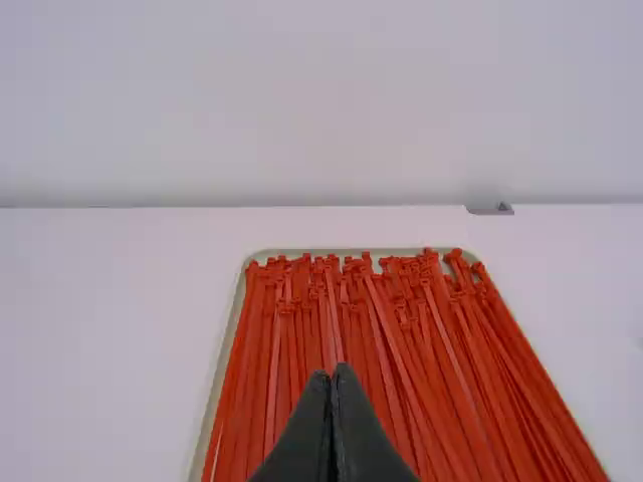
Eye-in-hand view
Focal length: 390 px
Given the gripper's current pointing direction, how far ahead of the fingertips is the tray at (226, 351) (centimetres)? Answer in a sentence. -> Only counting the approach direction, the tray at (226, 351) is forward of the fingertip plane by 19.0 centimeters.
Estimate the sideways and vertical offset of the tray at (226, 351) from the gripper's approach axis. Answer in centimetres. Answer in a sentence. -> The in-plane displacement from the gripper axis to the tray at (226, 351) amounts to 8.9 centimeters to the left and 15.6 centimeters down.
